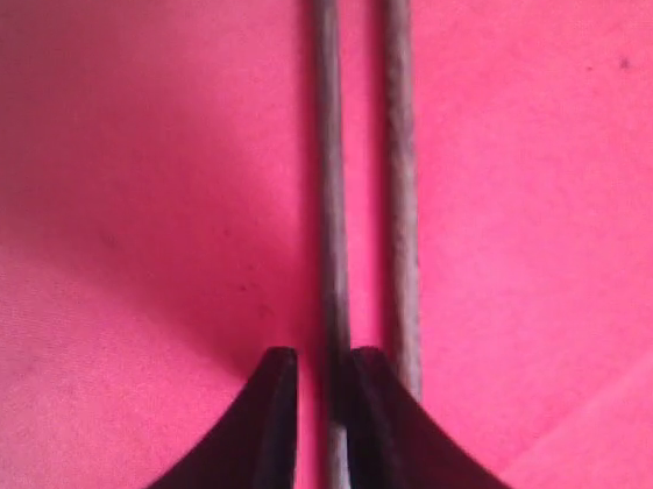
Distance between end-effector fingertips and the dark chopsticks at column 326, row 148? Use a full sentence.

The gap between the jaw tips and the dark chopsticks at column 326, row 148 is about 5.2 centimetres.

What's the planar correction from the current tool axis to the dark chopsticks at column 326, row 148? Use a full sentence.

To center the dark chopsticks at column 326, row 148 on the tool axis, the gripper moves 0.2 centimetres right and 4.3 centimetres up.

